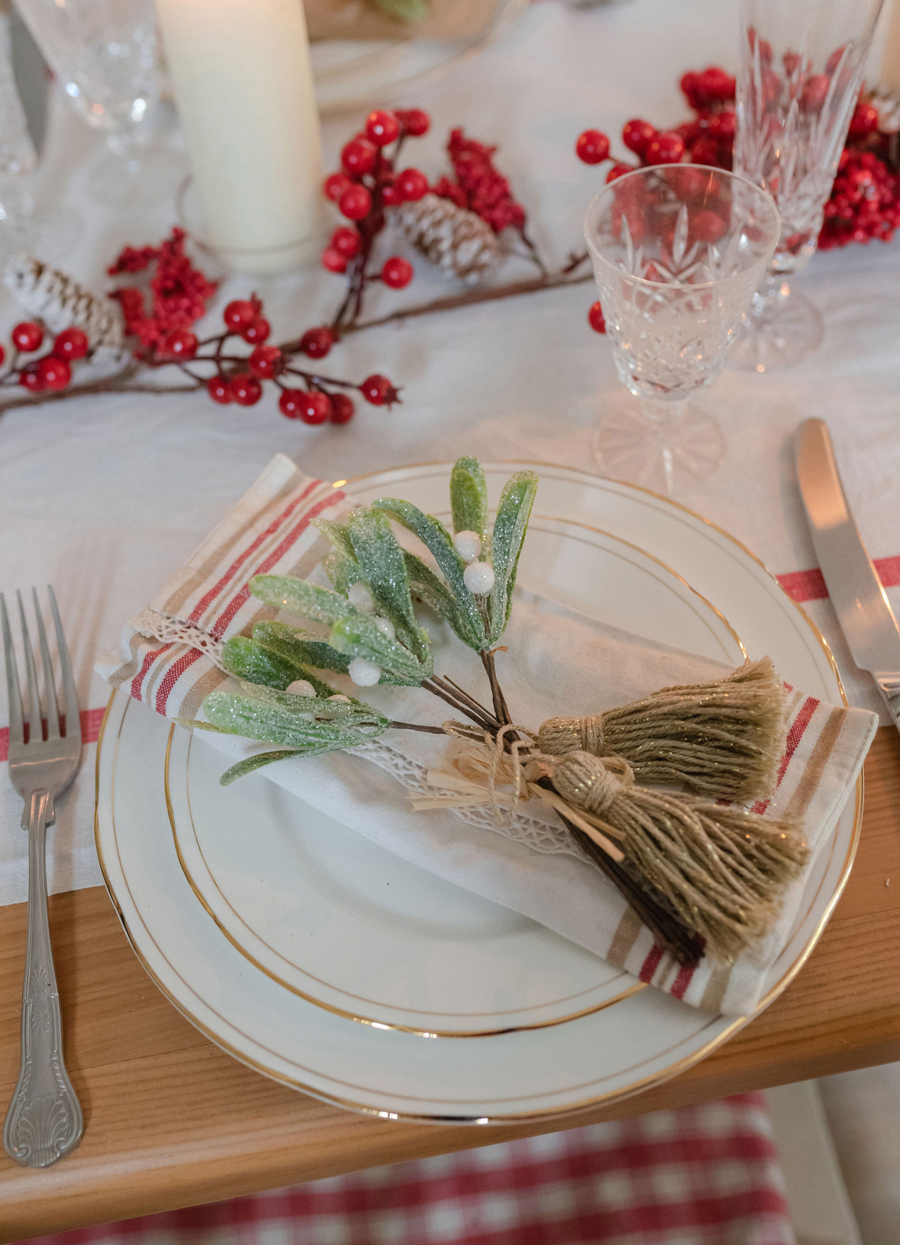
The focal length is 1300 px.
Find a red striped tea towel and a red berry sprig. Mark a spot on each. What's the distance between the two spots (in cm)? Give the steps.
Red striped tea towel: at (533, 692), depth ≈ 43.5 cm
Red berry sprig: at (238, 369), depth ≈ 58.9 cm
Offset in the image plane ≈ 18.6 cm
Depth offset = 58.9 - 43.5 = 15.4 cm
Total distance = sqrt(offset in the image plane^2 + depth offset^2) = sqrt(18.6^2 + 15.4^2) = 24.1 cm
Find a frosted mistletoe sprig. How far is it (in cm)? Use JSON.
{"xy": [554, 762], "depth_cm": 39.0}
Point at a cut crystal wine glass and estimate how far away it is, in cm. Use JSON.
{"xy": [672, 309], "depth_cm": 48.7}
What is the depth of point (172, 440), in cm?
57.4
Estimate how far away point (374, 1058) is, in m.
0.365
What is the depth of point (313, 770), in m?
0.415
